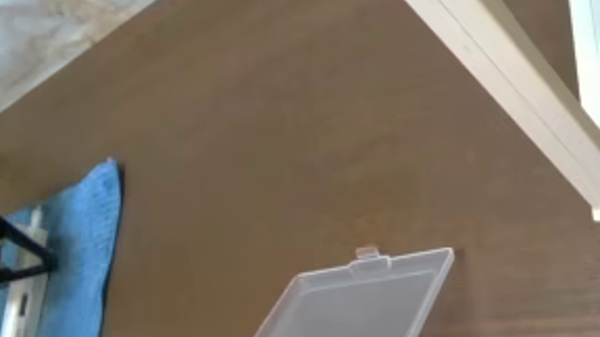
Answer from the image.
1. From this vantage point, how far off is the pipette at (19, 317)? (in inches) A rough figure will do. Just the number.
28
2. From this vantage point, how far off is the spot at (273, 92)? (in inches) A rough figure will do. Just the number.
21
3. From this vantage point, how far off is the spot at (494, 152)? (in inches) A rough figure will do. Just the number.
14
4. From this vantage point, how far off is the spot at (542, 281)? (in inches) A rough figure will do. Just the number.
13
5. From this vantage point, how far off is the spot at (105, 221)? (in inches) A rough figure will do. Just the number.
27
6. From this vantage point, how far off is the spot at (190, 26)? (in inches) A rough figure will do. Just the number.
27
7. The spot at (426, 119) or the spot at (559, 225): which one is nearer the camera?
spot at (559, 225)
